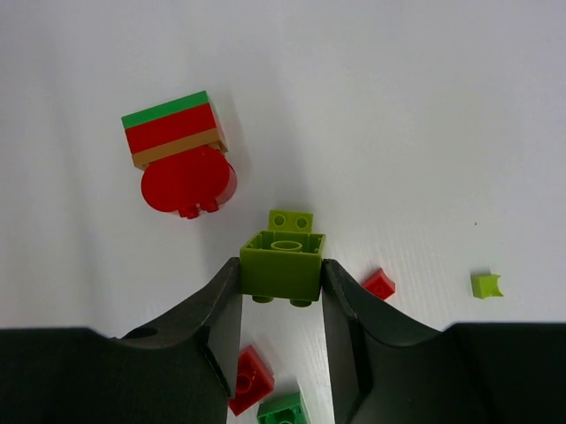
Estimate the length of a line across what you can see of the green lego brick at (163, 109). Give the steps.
True span: about 6.3 cm
Endpoints: (123, 123), (207, 96)
Span in pixels = sqrt((207 - 123)^2 + (123 - 96)^2) = 88 px
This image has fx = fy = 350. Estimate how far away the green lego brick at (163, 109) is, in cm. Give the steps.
Depth = focal length * true span / span in pixels = 350 * 6.3 / 88 = 25.1 cm
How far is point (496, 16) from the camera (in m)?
0.277
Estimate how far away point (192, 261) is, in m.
0.265
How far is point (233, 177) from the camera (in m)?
0.255
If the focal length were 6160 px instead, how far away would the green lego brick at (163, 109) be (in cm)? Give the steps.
Depth = focal length * true span / span in pixels = 6160 * 6.3 / 88 = 441.0 cm
